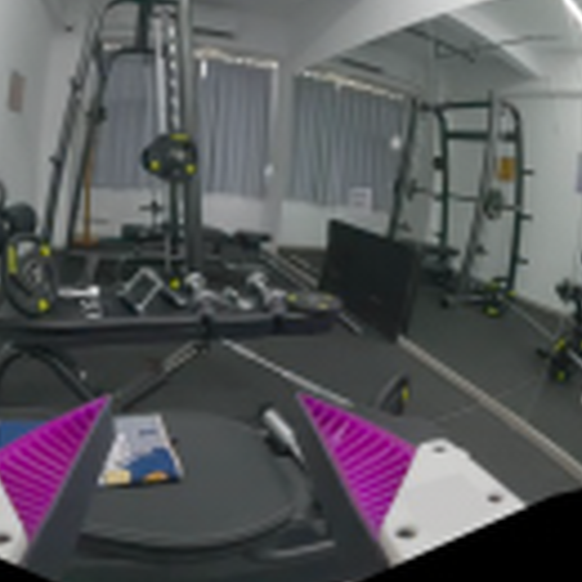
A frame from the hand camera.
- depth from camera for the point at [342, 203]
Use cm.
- About 588.9cm.
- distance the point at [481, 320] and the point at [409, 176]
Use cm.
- About 230.5cm.
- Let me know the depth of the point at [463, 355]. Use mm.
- About 2752mm.
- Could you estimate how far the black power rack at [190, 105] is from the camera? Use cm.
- About 225.8cm.
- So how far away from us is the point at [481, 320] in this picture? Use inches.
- About 142.9in.
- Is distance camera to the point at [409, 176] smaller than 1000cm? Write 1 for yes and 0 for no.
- 1
